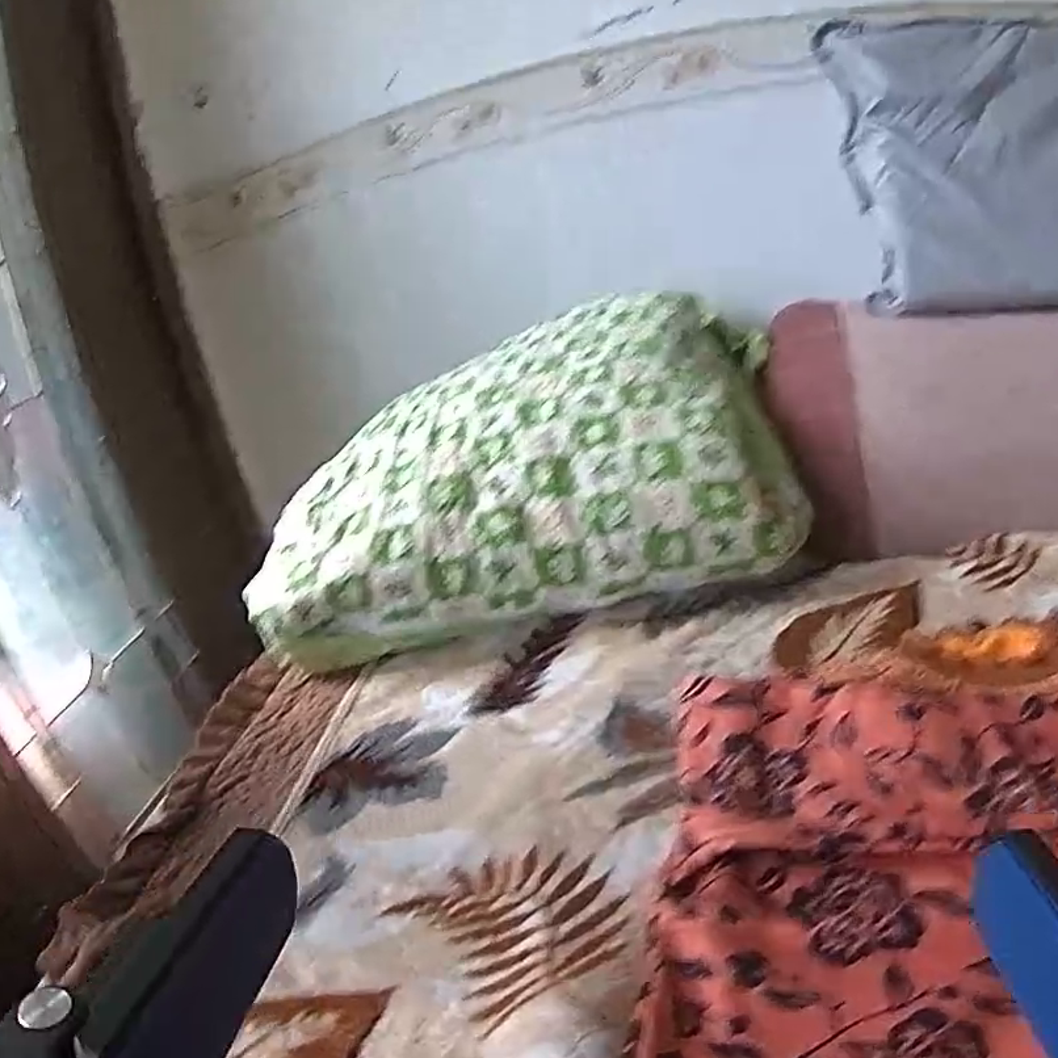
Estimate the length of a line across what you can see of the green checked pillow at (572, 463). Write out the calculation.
Actual span ≈ 52.0 cm
Edge pixels: (275, 524), (772, 422)
Apparent span = √((772 − 275)² + (524 − 422)²) = 507 px
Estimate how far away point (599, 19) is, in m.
0.843
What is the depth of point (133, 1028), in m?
0.063
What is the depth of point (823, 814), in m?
0.468
